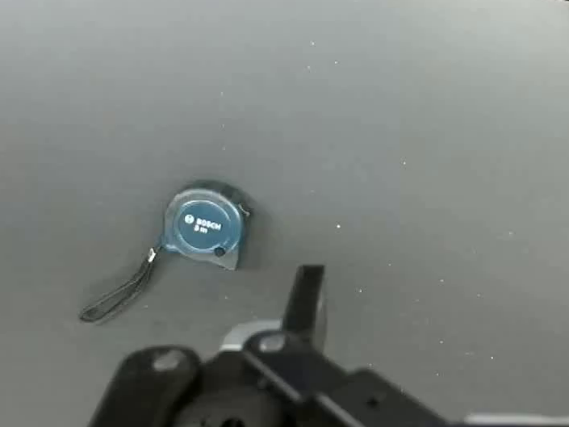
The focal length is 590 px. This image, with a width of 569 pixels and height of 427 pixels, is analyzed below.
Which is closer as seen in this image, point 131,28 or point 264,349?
point 264,349

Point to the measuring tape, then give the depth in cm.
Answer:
[206, 224], 46.0 cm

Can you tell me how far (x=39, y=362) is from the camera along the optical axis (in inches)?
20.93

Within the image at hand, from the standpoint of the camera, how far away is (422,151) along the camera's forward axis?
46.7 centimetres

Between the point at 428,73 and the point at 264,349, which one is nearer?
the point at 264,349

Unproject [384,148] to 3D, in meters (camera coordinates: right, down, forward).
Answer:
(0.080, -0.052, 0.468)

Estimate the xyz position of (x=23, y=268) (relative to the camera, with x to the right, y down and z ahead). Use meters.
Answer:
(-0.205, 0.044, 0.512)

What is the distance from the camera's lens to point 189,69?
465 mm

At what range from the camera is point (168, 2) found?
45.5 cm

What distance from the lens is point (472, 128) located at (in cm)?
46.0

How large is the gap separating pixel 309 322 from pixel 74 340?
0.44 meters

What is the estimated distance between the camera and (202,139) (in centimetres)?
47.7

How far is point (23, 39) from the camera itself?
1.539ft

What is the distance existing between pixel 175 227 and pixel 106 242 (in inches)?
2.86

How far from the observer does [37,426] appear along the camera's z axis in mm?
548

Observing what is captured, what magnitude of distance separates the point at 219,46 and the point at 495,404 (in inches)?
15.35

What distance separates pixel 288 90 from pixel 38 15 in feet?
0.61
